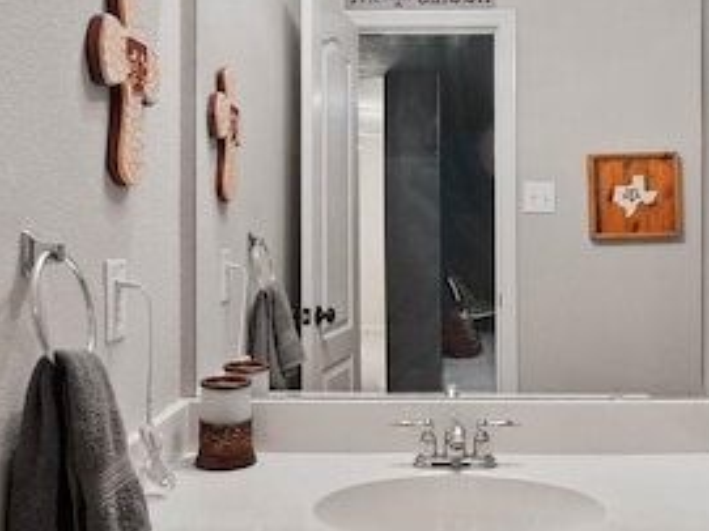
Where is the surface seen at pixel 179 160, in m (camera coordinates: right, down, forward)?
(-0.33, -0.20, 1.81)

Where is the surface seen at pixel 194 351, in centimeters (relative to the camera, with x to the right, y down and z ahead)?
(-31, 17, 186)

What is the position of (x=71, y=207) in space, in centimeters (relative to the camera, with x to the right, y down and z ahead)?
(-37, -8, 127)

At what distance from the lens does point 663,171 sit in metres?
1.78

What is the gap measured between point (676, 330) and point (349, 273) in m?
0.65

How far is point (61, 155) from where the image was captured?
1.23 metres

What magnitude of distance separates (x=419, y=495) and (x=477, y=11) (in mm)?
920

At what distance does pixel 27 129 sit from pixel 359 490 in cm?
83

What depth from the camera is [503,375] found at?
183 centimetres

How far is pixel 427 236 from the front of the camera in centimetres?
183

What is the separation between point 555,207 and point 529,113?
0.19 metres

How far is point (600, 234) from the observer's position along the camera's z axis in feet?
5.94

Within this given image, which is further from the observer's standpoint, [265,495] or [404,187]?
[404,187]

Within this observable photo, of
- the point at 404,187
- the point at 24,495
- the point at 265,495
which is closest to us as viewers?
the point at 24,495

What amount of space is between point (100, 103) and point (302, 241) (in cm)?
58

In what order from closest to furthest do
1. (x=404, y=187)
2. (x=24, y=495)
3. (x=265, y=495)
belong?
(x=24, y=495), (x=265, y=495), (x=404, y=187)

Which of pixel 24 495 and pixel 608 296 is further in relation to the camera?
pixel 608 296

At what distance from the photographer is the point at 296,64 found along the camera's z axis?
184 cm

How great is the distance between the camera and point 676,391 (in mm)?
1800

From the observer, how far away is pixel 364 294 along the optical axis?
6.06ft

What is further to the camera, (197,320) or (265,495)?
(197,320)

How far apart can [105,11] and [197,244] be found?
0.56 m

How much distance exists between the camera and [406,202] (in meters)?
1.82
